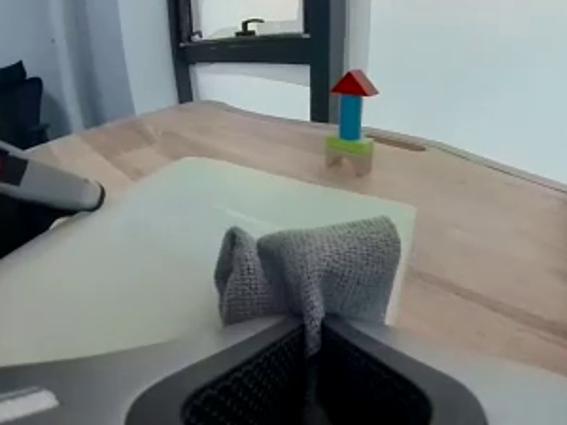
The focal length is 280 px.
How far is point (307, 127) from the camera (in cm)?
57.5
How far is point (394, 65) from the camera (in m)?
0.799
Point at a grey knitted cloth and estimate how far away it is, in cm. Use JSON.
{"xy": [310, 274], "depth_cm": 10.1}
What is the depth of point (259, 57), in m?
1.015
